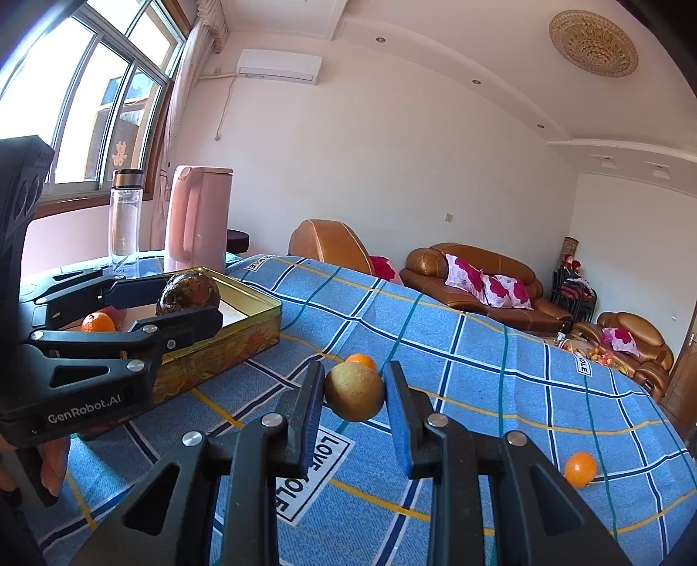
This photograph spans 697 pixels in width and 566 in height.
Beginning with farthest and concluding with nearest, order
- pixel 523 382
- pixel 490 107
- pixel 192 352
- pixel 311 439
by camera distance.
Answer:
pixel 490 107, pixel 523 382, pixel 192 352, pixel 311 439

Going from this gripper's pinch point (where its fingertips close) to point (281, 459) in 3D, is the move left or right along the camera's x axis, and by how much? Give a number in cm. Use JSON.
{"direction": "left", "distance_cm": 2.1}

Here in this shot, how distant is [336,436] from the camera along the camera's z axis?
20.6cm

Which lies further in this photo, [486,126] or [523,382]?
[486,126]

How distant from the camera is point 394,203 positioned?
2.570 metres

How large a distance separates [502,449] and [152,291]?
19.8 centimetres

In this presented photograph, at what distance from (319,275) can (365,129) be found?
7.842 feet

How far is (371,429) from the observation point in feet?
0.729

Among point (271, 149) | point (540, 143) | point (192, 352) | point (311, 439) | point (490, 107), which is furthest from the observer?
point (540, 143)

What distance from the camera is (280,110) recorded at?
198.4cm

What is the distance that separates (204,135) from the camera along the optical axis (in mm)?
1892

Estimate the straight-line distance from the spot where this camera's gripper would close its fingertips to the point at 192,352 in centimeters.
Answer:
16.5

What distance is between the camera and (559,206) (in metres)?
3.011

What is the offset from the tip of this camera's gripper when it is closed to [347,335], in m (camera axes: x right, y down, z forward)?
(-0.007, 0.012, 0.231)

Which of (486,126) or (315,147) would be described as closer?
(315,147)

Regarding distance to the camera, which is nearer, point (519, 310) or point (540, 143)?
point (519, 310)

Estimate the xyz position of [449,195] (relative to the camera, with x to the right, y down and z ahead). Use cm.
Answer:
(107.8, -115.0, 264.4)

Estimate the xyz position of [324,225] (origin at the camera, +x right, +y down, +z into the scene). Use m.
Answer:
(-0.157, -0.436, 1.517)

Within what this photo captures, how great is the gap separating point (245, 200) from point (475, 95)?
2.904 m

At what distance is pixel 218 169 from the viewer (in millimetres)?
399

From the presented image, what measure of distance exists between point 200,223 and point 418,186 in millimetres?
2560

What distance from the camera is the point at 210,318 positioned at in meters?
0.132

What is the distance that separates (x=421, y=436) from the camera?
0.070m

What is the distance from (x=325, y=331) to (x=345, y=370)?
0.848 ft

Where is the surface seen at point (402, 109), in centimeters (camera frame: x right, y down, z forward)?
(51.8, -195.5, 219.6)

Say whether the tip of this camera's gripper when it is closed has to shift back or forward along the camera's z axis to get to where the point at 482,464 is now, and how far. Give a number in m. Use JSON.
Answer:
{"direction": "back", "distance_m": 0.070}

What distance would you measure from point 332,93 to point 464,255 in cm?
214.9
